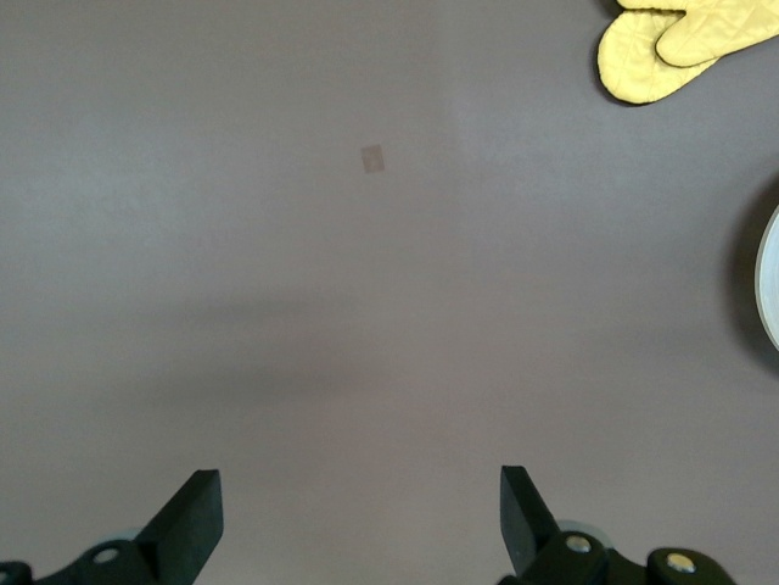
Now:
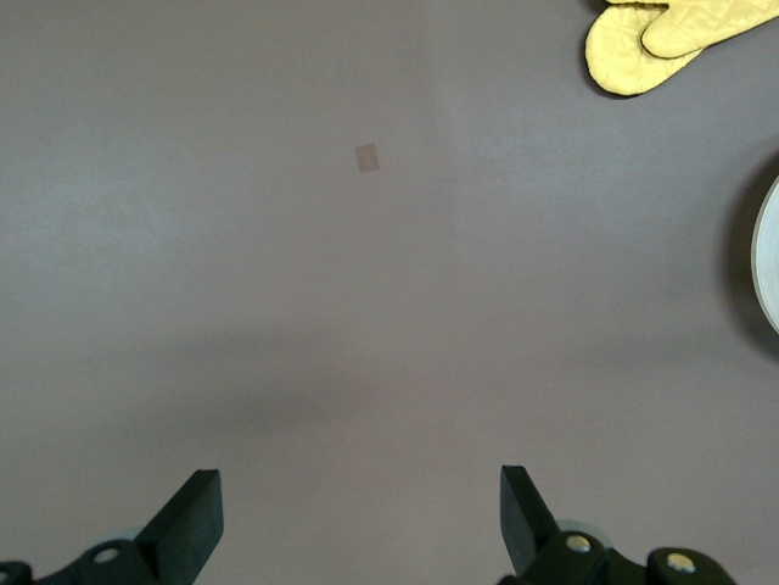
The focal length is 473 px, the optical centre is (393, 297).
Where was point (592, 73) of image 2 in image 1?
[603, 80]
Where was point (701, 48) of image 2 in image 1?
[717, 57]
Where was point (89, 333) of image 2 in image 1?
[97, 322]
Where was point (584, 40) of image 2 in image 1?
[597, 46]
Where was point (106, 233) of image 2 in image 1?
[114, 225]
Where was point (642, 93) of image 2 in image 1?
[653, 101]
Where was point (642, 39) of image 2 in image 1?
[656, 46]
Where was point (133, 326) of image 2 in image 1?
[139, 316]
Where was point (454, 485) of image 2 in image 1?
[448, 483]
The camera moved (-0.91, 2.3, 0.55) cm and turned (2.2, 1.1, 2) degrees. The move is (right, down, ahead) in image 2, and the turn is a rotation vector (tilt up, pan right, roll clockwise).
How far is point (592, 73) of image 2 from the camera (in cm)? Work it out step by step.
Match in image 1: (603, 80)
Lens distortion: small
Corrected for the turn = (603, 80) rotated by (-2.2, -1.1, -2) degrees = (582, 96)
Disparity in y = 96 - 73 = 23 px
Pixels from centre = 96 - 297 = -201 px
Depth = (focal length * move down - pixels from centre * move ahead) / disparity = (473 * 2.3 - (-201) * 0.55) / 23 = (1087.9 - (-110.55)) / 23 = 1198.45 / 23 = 52.1 cm
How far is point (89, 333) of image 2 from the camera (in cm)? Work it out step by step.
Match in image 1: (97, 322)
Lens distortion: small
Corrected for the turn = (97, 322) rotated by (-2.2, -1.1, -2) degrees = (85, 351)
Disparity in y = 351 - 333 = 18 px
Pixels from centre = 351 - 297 = 54 px
Depth = (focal length * move down - pixels from centre * move ahead) / disparity = (473 * 2.3 - 54 * 0.55) / 18 = (1087.9 - 29.7) / 18 = 1058.2 / 18 = 58.8 cm
